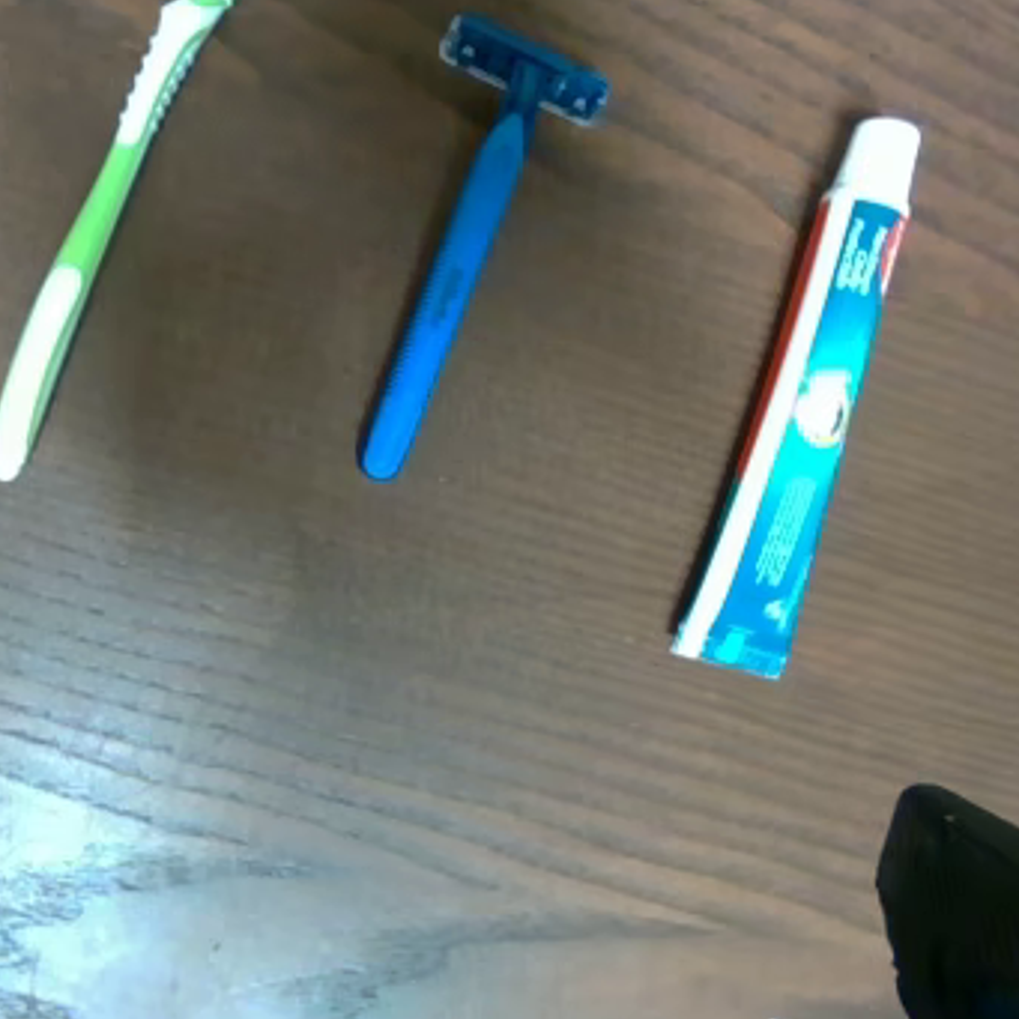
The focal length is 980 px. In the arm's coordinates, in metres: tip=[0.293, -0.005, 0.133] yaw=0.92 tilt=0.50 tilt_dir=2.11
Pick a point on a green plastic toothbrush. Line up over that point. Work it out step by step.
Green plastic toothbrush: pixel (100, 243)
Spot straight below the gripper: (277, 642)
Error right in the picture ≈ -0.041 m
Error up in the picture ≈ 0.092 m
Picture right, in the arm's axes = (cos(yaw), sin(yaw)) = (cos(0.92), sin(0.92)) = (0.606, 0.796)
Picture up, in the arm's axes = (-sin(yaw), cos(yaw)) = (-0.796, 0.606)
Move = error right * picture right + error up * picture up = -0.041 * (0.606, 0.796) + 0.092 * (-0.796, 0.606) = (-0.098, 0.023) m
Goal = tip + move = (0.293, -0.005) + (-0.098, 0.023) = (0.195, 0.018) m
Length of the move = sqrt((-0.098)^2 + 0.023^2) = 0.101 m
Lined up before the move (within 0.02 m)? 0.101 >= 0.02, so no
